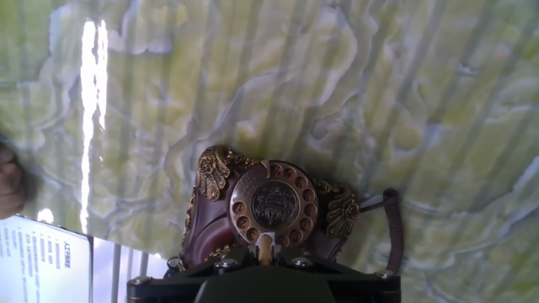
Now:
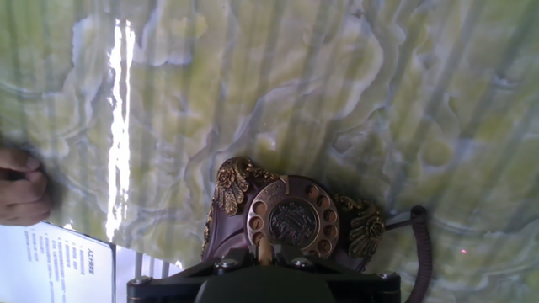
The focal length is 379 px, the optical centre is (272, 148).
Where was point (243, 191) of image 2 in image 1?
[225, 177]
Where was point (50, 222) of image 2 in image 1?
[23, 216]
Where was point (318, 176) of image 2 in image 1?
[297, 162]
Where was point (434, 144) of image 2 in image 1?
[405, 129]
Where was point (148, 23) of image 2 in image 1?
[128, 12]
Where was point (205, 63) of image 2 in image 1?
[186, 52]
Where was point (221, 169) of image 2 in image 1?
[203, 156]
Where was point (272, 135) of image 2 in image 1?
[252, 123]
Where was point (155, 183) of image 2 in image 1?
[134, 172]
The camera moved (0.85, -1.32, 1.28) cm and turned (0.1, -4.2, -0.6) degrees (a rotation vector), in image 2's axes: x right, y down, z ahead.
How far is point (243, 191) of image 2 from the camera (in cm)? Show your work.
Same point in image 1: (225, 177)
Lens distortion: small
Corrected for the turn = (225, 177) rotated by (-0.1, 4.2, 0.6) degrees = (253, 177)
Parallax in y = 177 − 191 = -14 px
Pixels from centre = 177 − 148 = 29 px
Depth = (focal length × move down − pixels from centre × move ahead) ÷ parallax = (379 × (-1.32) − 29 × 1.28) ÷ (-14) = (-500.28 − 37.12) ÷ (-14) = -537.4 ÷ (-14) = 38.4 cm
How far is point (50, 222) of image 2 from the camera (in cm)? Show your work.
Same point in image 1: (23, 216)
Lens distortion: small
Corrected for the turn = (23, 216) rotated by (-0.1, 4.2, 0.6) degrees = (60, 211)
Parallax in y = 211 − 222 = -11 px
Pixels from centre = 211 − 148 = 63 px
Depth = (focal length × move down − pixels from centre × move ahead) ÷ parallax = (379 × (-1.32) − 63 × 1.28) ÷ (-11) = (-500.28 − 80.64) ÷ (-11) = -580.92 ÷ (-11) = 52.8 cm
